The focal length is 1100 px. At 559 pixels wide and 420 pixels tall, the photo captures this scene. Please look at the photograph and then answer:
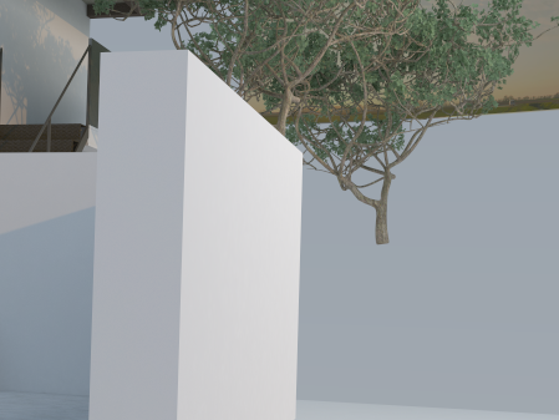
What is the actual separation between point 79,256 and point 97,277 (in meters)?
4.32

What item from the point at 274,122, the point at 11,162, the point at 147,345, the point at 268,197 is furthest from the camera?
the point at 274,122

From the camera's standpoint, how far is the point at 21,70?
13759 mm

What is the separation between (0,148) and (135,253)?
23.8 feet

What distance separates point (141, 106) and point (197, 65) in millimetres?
414

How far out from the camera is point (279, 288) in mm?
8806

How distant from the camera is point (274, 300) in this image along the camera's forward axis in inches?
338

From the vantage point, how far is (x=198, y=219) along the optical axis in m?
6.09

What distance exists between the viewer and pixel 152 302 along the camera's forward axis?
5734 mm

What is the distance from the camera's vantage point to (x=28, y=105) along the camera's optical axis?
45.8ft

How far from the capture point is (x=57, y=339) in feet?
32.8

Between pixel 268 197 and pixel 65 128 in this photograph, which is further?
pixel 65 128

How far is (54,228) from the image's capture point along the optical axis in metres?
10.1

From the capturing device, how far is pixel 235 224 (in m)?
7.09

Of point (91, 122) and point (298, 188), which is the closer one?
point (298, 188)

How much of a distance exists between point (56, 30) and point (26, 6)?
107 centimetres

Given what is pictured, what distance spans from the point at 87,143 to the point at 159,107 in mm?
7235

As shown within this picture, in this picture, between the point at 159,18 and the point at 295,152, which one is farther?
the point at 159,18

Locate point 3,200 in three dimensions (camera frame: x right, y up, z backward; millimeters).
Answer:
(-2607, 100, -10195)

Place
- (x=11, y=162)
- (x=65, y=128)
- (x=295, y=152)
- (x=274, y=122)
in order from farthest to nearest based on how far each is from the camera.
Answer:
(x=274, y=122) > (x=65, y=128) > (x=11, y=162) > (x=295, y=152)

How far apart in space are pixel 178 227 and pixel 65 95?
1003 centimetres

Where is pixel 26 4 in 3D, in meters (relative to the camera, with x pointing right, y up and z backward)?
(-3.22, 2.63, -13.91)

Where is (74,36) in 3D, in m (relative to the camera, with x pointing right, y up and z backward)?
(-2.94, 2.48, -15.64)
